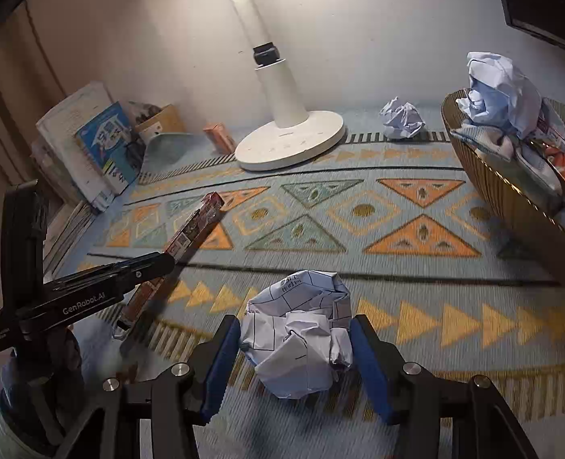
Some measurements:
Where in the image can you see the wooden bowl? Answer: (492, 189)
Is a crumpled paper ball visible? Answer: Yes.
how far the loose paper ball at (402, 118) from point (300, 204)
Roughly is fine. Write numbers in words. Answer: Fifteen centimetres.
